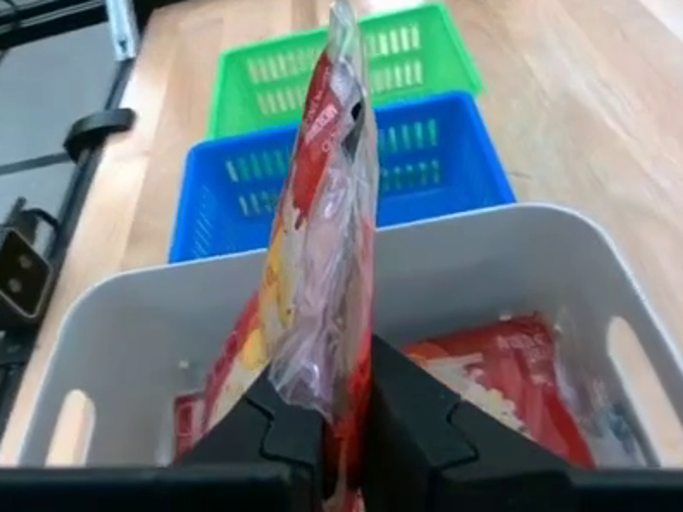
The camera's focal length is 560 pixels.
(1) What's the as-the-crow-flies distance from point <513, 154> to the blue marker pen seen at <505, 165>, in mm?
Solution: I can't tell, because I don't see any blue marker pen.
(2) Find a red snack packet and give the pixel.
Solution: <316, 202>
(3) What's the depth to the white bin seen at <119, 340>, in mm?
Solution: Maybe 222 mm.
